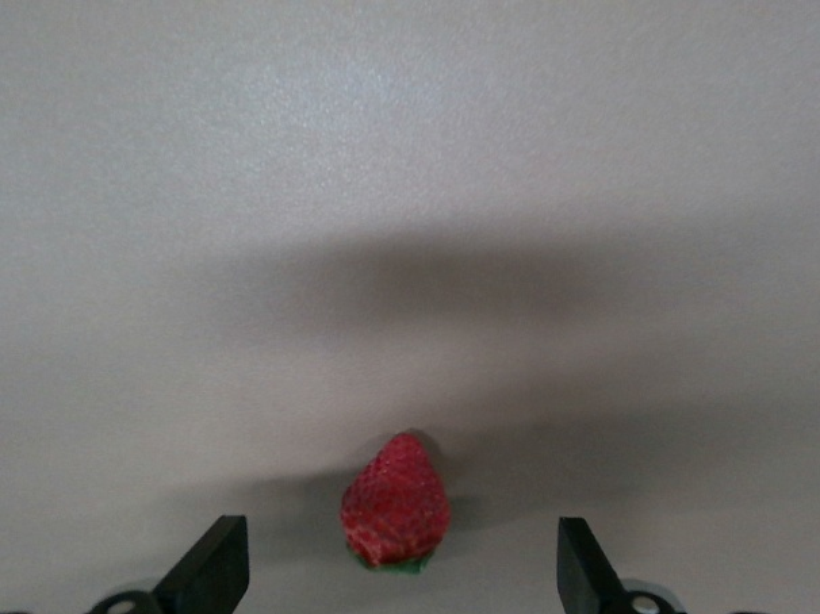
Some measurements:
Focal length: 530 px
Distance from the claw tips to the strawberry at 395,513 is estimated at 0.019m.
